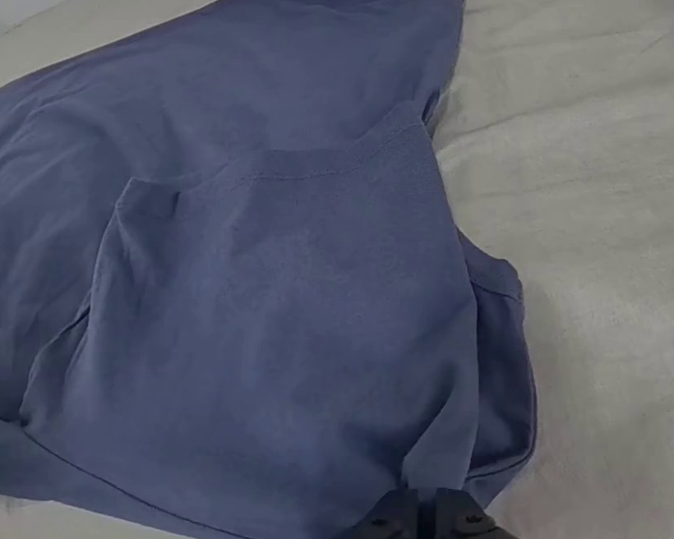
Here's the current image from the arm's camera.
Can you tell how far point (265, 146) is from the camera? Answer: 27.8 cm
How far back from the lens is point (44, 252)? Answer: 27.0 cm
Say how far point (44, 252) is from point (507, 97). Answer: 30.8 cm
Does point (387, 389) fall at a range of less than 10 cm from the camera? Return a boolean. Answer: false
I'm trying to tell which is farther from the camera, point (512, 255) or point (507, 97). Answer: point (507, 97)
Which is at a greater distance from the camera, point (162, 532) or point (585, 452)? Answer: point (162, 532)
